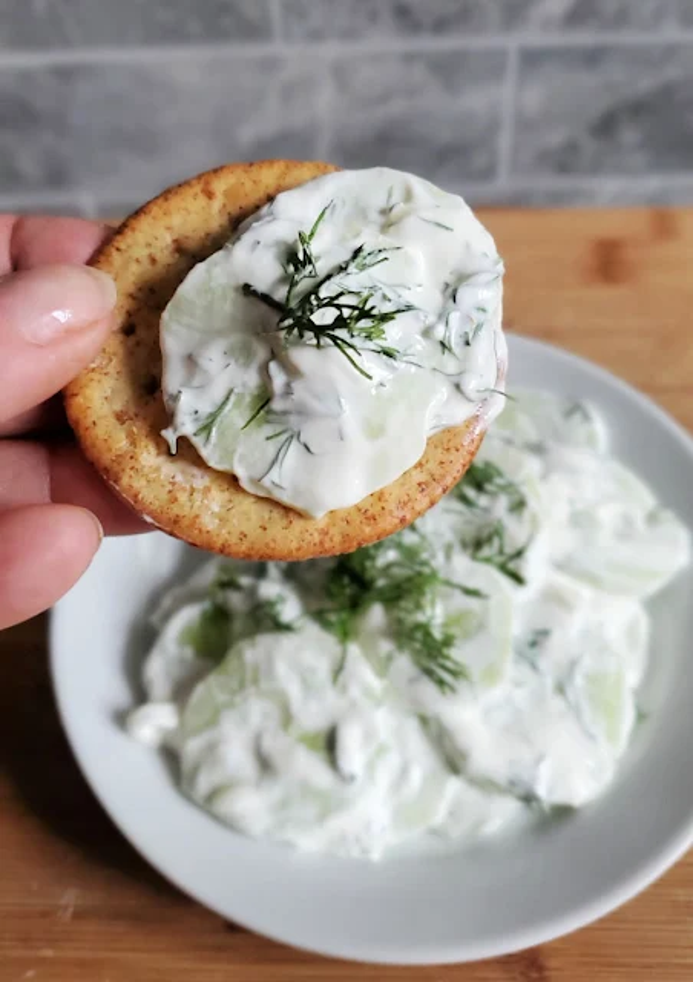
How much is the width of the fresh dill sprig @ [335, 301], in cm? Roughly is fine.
about 2 centimetres
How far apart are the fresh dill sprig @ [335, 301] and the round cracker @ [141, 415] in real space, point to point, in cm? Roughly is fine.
about 4 centimetres
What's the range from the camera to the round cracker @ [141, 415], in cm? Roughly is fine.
about 24 centimetres
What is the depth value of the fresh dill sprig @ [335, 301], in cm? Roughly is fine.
about 23 centimetres
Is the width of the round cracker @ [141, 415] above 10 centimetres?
nope
